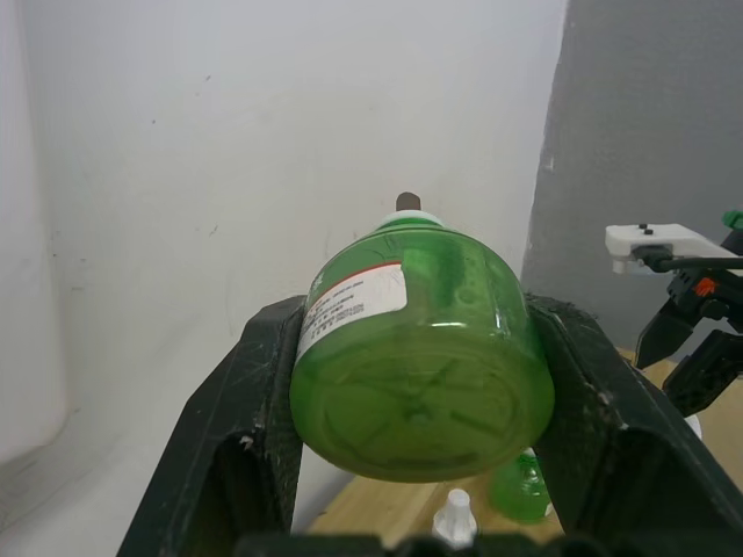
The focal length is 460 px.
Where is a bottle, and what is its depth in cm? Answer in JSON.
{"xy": [422, 383], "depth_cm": 6.7}
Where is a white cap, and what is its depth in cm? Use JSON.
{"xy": [455, 527], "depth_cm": 27.9}
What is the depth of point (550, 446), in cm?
7.4
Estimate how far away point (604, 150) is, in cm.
60.1
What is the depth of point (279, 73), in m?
0.210
